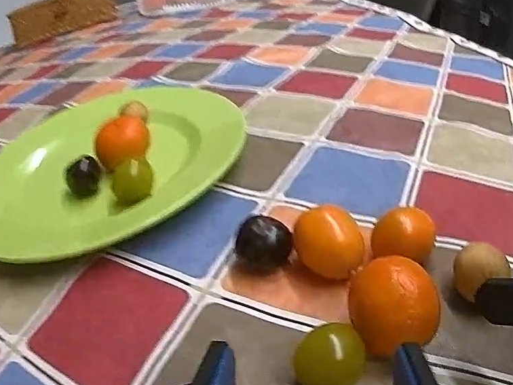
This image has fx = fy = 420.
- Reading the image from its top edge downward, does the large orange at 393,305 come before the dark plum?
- no
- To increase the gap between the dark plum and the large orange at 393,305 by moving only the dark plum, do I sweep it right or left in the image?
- left
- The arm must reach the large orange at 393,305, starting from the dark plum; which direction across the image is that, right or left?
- right
